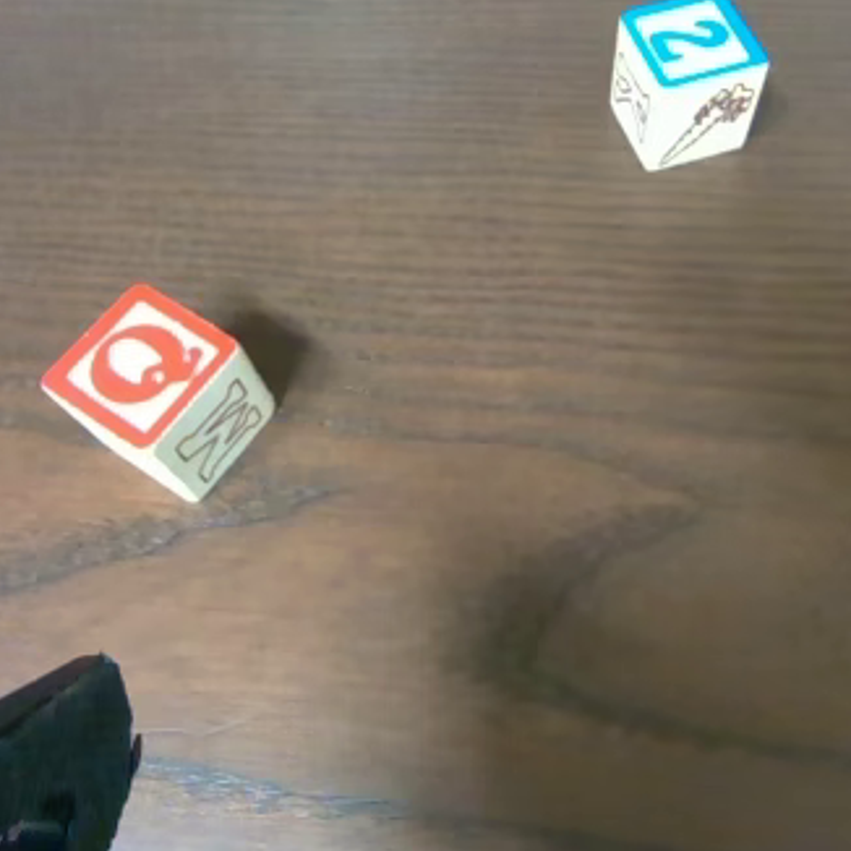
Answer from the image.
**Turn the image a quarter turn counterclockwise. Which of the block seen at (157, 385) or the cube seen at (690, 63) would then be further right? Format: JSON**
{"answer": "the block"}

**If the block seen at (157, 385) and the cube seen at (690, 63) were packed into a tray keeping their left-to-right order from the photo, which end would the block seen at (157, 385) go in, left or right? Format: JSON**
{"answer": "left"}

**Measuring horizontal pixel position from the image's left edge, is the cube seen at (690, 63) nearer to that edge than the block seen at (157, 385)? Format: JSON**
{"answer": "no"}

